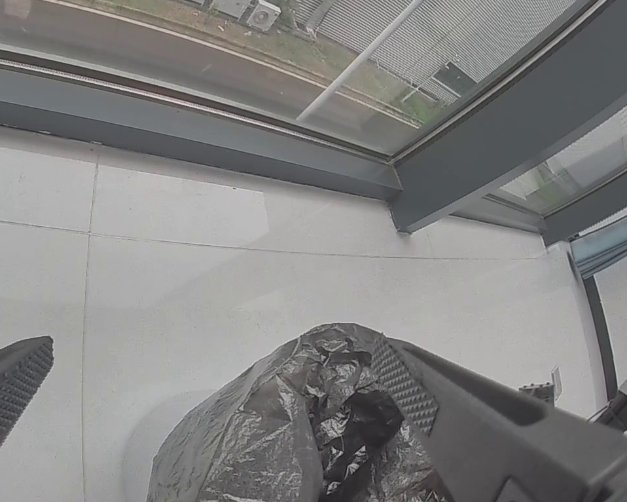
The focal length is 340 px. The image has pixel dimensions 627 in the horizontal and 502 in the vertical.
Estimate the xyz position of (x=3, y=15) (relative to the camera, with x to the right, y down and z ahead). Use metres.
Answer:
(-0.380, -0.294, 0.240)

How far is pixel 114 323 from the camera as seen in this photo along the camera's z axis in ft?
1.171

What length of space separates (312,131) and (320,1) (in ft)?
0.928

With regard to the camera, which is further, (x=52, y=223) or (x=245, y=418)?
(x=52, y=223)

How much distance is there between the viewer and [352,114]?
652 mm

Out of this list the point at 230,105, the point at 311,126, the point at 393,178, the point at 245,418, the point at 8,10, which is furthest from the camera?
the point at 393,178

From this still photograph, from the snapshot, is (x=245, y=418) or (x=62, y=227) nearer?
(x=245, y=418)

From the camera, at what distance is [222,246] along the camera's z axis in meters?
0.494

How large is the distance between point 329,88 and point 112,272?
0.466 metres

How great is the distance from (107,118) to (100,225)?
0.150 metres

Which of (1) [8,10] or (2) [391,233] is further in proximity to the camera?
(2) [391,233]

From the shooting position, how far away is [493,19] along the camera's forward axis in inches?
18.92

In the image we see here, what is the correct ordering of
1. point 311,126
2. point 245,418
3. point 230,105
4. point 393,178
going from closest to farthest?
point 245,418
point 230,105
point 311,126
point 393,178

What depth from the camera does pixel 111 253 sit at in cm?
37.6

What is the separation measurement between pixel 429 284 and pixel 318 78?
1.774 ft

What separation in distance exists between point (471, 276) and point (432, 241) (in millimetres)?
205

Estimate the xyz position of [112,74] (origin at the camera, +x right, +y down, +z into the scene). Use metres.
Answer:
(-0.284, -0.256, 0.391)

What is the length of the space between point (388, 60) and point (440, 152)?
0.266 m

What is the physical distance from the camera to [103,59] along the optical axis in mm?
372

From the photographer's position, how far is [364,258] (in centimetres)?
70.9

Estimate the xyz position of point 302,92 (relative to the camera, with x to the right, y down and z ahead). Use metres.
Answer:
(-0.010, -0.274, 0.561)

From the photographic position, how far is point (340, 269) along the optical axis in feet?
2.137

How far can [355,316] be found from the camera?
639 mm
